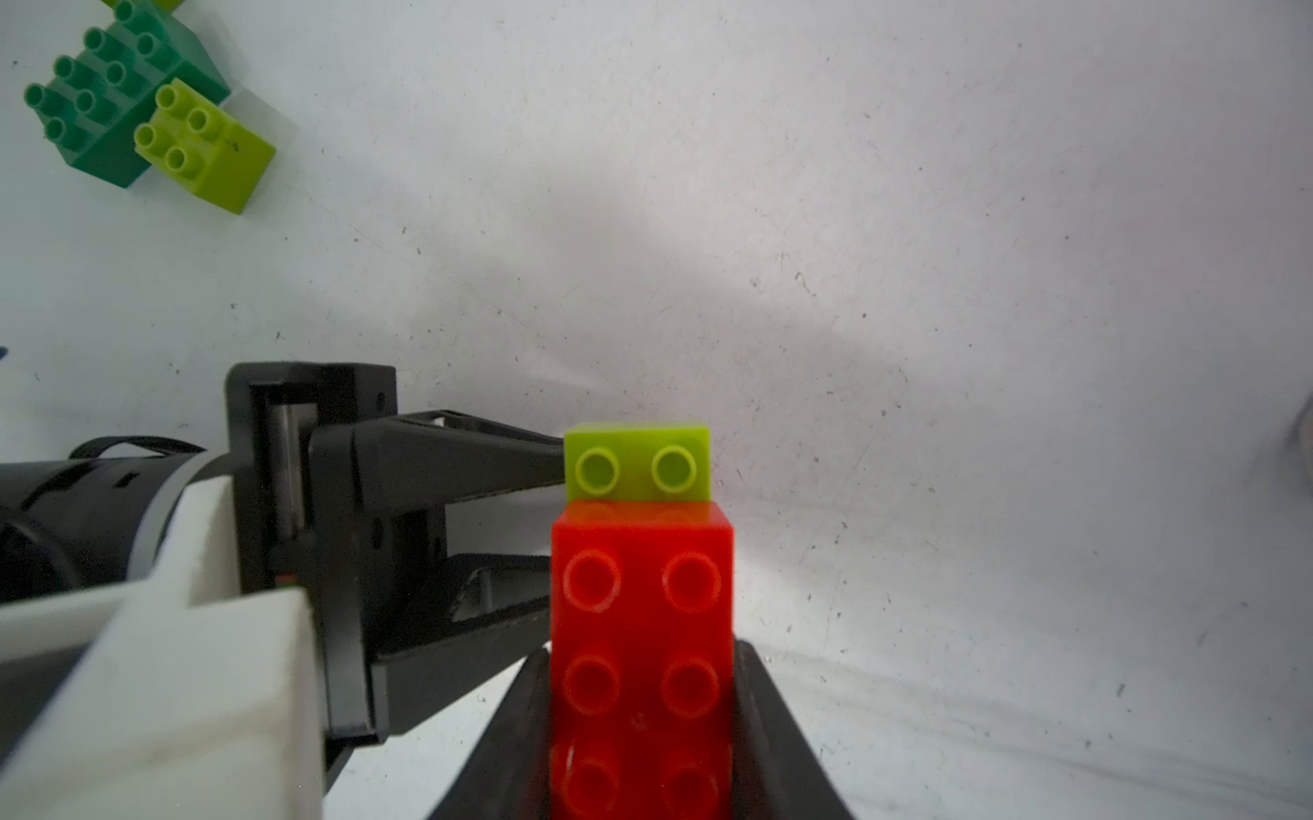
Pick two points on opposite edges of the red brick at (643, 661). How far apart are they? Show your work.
Physical size ~ 3.1 cm
Endpoints: (551, 660), (732, 662)
Apparent size = sqrt((732 - 551)**2 + (662 - 660)**2) = 181 px
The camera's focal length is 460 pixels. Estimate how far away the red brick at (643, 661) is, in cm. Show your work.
Distance from the camera = focal length * physical size / apparent size = 460 * 3.1 / 181 = 7.9 cm
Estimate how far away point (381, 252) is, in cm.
18.6
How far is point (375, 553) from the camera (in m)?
0.120
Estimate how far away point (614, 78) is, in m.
0.178
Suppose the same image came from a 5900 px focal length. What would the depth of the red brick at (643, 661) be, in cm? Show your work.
Distance from the camera = focal length * physical size / apparent size = 5900 * 3.1 / 181 = 101.0 cm
